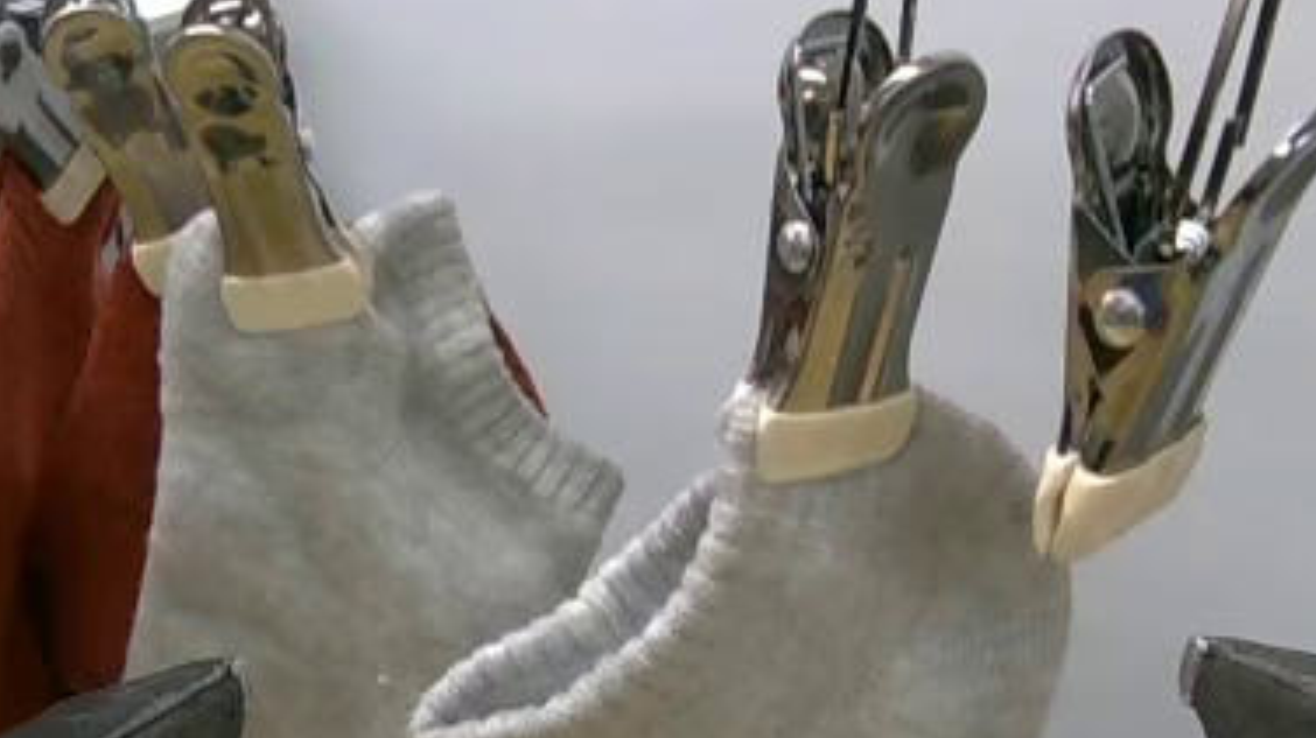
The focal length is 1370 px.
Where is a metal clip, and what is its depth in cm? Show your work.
Location: (1167, 264)
Opposite edges: (1069, 123), (1287, 225)
Span in pixels = √((1287 − 1069)² + (225 − 123)²) = 241 px
Physical span ≈ 2.3 cm
Distance = focal length × physical span / span in pixels = 1370 × 2.3 / 241 = 13.1 cm
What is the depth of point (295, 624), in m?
0.248
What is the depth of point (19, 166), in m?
0.253
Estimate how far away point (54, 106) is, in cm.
24.7
